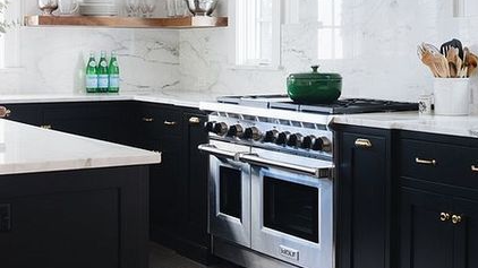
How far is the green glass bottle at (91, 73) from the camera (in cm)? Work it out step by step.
Edges: (90, 52), (90, 93)
Actual size ≈ 29.1 cm
Size in the image = 93 - 52 = 41 px
Focal length ≈ 930 px
Distance from the camera = focal length × actual size / size in the image = 930 × 29.1 / 41 = 660.1 cm
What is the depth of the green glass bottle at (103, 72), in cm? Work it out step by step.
Edges: (103, 51), (103, 93)
Actual size ≈ 29.4 cm
Size in the image = 93 - 51 = 42 px
Distance from the camera = focal length × actual size / size in the image = 930 × 29.4 / 42 = 651.0 cm
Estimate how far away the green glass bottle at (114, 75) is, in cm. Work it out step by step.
Edges: (113, 51), (114, 93)
Actual size ≈ 30.1 cm
Size in the image = √((114 - 113)² + (93 - 51)²) = 42 px
Distance from the camera = focal length × actual size / size in the image = 930 × 30.1 / 42 = 666.5 cm
